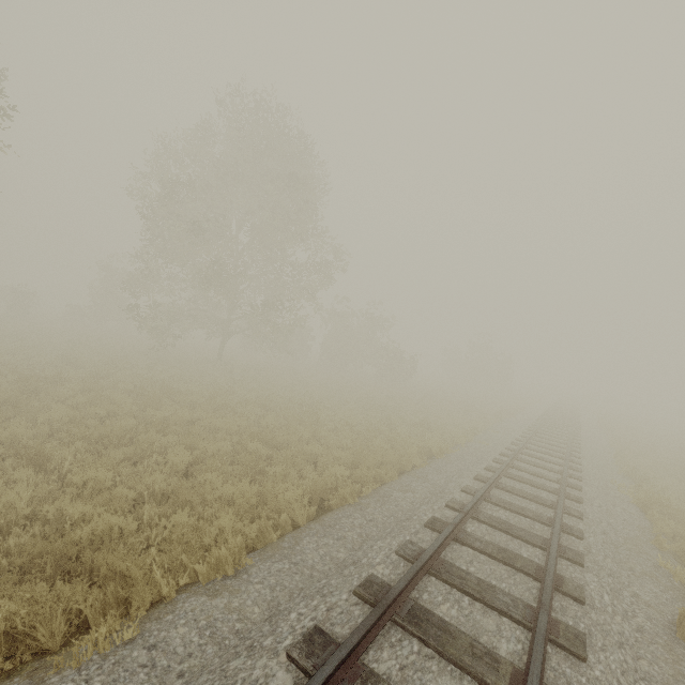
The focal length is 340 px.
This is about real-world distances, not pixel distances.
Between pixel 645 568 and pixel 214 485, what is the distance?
8718mm

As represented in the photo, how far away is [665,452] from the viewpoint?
19703mm

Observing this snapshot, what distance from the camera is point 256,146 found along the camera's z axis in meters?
19.8

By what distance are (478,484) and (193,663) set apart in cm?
774

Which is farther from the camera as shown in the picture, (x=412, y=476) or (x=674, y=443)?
(x=674, y=443)

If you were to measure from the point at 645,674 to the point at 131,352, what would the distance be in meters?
25.7

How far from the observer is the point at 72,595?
4066 mm

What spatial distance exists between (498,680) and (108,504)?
6.12 meters

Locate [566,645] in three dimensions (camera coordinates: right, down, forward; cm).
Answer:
(270, 365, 412)

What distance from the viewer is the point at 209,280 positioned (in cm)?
1942

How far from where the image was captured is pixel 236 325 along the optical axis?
86.7ft

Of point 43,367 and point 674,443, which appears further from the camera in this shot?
point 674,443

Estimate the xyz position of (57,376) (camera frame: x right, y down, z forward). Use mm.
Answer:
(-10397, 1229, 12484)

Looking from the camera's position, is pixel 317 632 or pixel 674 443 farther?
pixel 674 443

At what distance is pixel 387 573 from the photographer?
4930 millimetres

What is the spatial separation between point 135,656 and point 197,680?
691mm

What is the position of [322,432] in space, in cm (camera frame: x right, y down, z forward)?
(-71, 323, 1223)

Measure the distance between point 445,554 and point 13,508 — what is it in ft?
22.6

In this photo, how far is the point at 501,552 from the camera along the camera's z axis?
19.3 ft

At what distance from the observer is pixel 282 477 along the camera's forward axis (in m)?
7.91

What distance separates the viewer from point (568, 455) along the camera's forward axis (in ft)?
43.6

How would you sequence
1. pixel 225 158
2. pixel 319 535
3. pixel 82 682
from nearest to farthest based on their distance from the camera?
pixel 82 682
pixel 319 535
pixel 225 158

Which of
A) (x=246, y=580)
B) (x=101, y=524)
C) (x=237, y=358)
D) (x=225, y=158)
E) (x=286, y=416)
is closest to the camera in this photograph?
(x=246, y=580)
